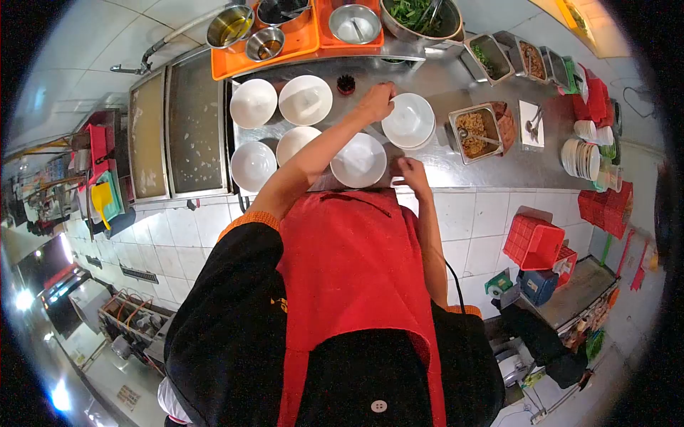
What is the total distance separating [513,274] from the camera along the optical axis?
5.684ft

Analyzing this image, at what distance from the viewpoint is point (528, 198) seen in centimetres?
149.1

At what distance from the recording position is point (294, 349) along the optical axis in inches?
6.65

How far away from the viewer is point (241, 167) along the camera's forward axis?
642 millimetres

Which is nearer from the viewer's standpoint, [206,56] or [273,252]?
[273,252]

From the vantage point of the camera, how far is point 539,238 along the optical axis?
1.45 meters

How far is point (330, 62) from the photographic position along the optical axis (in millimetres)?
570

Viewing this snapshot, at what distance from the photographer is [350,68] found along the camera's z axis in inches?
23.02

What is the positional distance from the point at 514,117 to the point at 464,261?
148.9cm

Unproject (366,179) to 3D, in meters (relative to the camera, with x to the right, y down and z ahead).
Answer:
(0.085, -0.103, 0.632)

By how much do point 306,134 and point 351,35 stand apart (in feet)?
1.06

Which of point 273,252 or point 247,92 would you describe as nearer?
point 273,252

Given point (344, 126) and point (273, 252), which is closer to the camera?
point (273, 252)

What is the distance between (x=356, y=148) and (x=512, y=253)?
198.2 cm

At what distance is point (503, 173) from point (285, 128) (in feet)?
2.63

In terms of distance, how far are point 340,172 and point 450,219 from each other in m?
1.32

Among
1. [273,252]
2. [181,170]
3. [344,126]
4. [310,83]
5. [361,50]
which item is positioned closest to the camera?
[273,252]

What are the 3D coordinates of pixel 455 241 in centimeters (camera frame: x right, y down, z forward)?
(100.1, 23.0, 167.3)

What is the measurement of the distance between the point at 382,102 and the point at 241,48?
0.48 meters

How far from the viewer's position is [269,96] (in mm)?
618

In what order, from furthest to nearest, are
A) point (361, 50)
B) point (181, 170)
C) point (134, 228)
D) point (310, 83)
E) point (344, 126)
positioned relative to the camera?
point (134, 228) > point (181, 170) > point (310, 83) > point (361, 50) > point (344, 126)

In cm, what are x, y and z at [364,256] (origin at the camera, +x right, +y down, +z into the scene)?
(3.8, 5.8, 30.1)

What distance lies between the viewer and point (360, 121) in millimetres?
438
